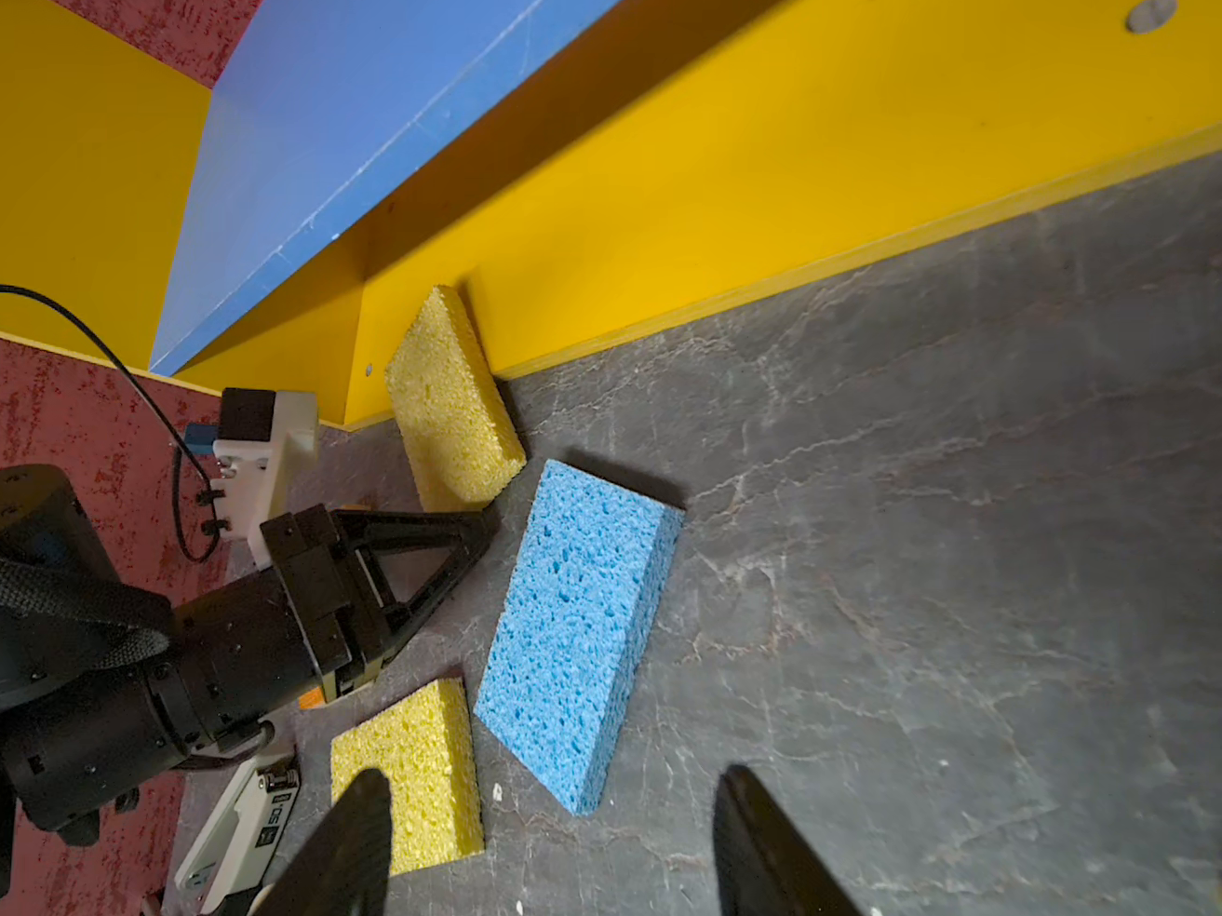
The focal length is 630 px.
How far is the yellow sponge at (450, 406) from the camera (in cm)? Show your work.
True size: about 12.7 cm
Endpoints: (419, 309), (482, 507)
Apparent size = sqrt((482 - 419)^2 + (507 - 309)^2) = 208 px
Distance = focal length * true size / apparent size = 630 * 12.7 / 208 = 38.5 cm
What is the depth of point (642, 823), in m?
0.24
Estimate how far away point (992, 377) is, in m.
0.18
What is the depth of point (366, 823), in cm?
8.4
